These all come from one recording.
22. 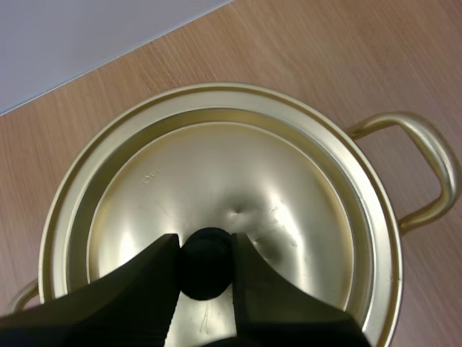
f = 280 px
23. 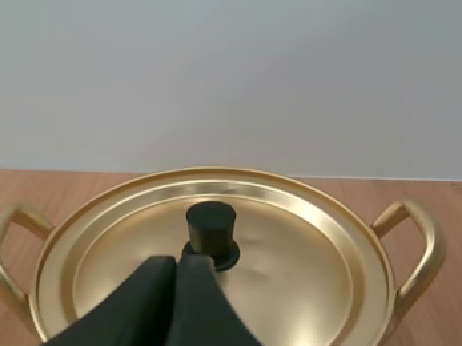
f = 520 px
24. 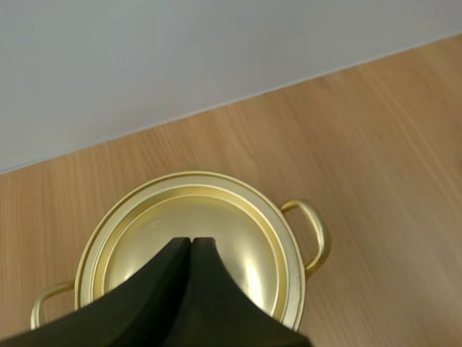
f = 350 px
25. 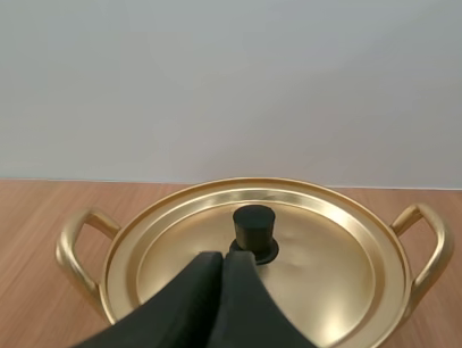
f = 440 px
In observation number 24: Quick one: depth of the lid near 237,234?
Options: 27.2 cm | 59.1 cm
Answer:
27.2 cm
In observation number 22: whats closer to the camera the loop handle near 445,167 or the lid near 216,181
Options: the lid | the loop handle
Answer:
the loop handle
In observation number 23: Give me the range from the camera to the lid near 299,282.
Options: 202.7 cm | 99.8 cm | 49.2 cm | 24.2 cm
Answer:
24.2 cm
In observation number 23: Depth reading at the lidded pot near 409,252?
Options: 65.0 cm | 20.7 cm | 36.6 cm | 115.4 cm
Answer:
36.6 cm
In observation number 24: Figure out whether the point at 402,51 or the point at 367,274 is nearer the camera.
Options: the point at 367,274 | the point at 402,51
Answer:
the point at 367,274
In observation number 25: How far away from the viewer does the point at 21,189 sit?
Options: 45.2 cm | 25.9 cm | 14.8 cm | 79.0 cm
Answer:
45.2 cm
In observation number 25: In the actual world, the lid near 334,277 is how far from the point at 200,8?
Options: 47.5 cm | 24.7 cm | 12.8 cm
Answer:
24.7 cm
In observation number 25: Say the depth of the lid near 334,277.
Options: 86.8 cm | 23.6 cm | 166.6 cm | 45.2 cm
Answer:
23.6 cm
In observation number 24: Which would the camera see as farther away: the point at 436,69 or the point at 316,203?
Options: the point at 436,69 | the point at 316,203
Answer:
the point at 436,69
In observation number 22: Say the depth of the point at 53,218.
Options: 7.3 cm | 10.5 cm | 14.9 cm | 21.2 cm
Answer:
14.9 cm
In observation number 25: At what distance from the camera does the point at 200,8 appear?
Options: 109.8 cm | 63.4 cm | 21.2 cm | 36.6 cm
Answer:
36.6 cm
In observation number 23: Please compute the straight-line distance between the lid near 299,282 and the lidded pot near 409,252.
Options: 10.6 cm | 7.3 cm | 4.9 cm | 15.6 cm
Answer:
15.6 cm
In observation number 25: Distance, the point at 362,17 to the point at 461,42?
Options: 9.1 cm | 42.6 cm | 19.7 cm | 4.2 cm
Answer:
9.1 cm
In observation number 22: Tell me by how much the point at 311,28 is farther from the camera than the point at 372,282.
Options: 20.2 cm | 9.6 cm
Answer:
9.6 cm
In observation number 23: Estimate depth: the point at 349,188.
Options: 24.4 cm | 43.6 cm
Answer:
43.6 cm
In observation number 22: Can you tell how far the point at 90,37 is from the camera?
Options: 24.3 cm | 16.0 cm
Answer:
24.3 cm
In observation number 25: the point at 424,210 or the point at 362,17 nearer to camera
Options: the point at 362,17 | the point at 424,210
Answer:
the point at 424,210
